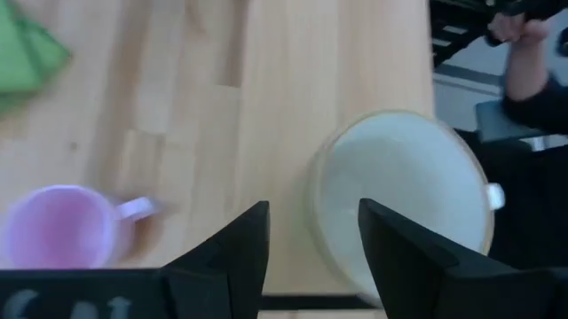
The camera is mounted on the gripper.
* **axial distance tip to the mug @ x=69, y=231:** 18 cm.
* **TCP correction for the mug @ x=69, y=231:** Left 25 cm, then down 13 cm.
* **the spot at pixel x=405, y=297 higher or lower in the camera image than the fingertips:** Lower.
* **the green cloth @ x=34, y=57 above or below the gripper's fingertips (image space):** Above.
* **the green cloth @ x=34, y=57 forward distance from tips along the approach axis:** 25 cm.
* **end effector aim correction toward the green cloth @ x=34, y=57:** Left 30 cm, then up 6 cm.
